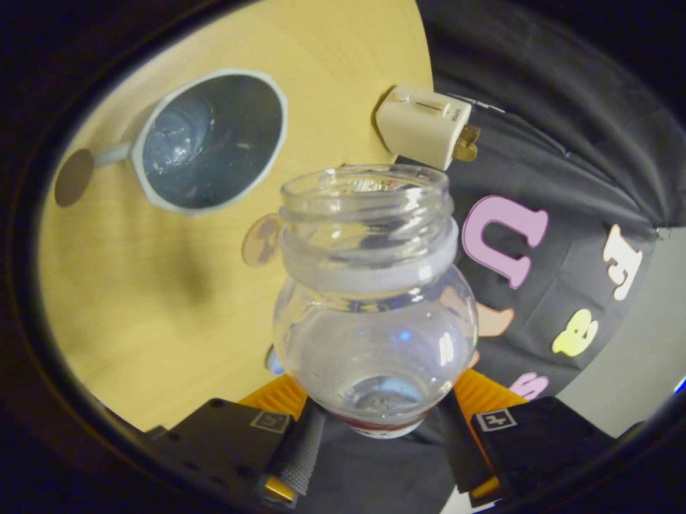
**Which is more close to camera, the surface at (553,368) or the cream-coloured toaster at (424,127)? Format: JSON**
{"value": "cream-coloured toaster at (424,127)"}

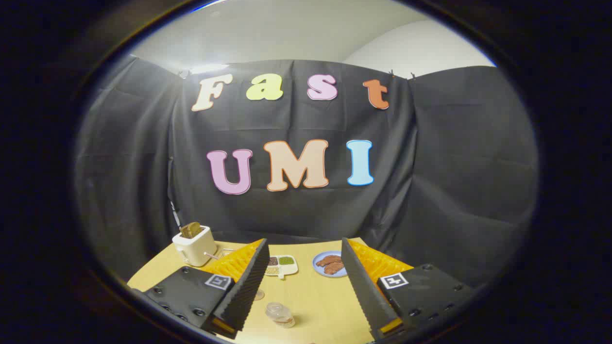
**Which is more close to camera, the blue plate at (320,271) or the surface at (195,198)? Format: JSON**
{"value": "blue plate at (320,271)"}

